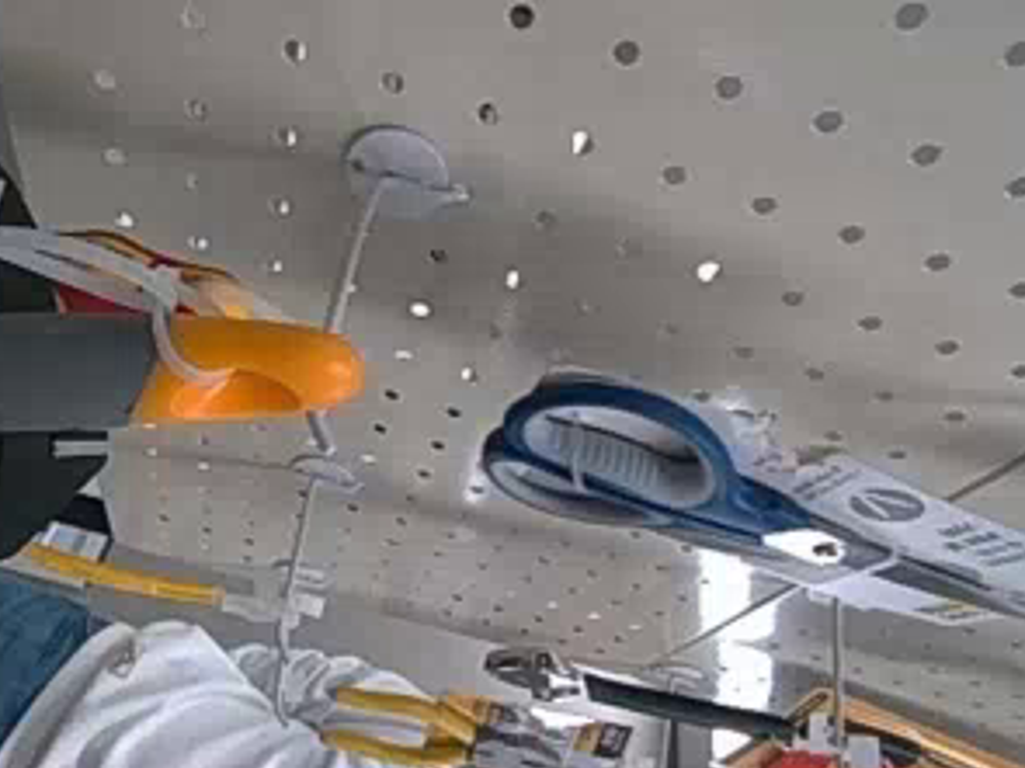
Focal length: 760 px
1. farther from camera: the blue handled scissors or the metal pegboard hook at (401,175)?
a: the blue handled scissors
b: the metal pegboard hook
b
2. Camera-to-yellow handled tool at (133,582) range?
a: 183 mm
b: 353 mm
b
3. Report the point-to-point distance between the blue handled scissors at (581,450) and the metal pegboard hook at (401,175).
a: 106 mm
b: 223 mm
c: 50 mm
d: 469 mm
a
